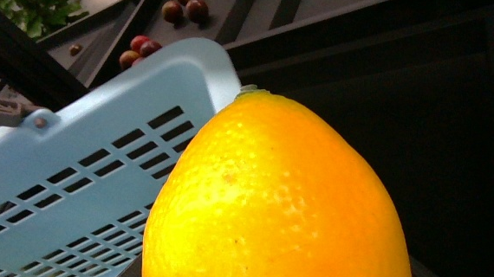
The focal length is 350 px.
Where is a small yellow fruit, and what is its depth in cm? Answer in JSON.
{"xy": [277, 276], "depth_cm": 5.9}
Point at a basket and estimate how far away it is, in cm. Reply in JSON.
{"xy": [66, 184], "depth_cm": 25.5}
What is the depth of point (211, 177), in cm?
6.7
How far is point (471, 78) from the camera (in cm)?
54.0
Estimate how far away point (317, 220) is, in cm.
6.2
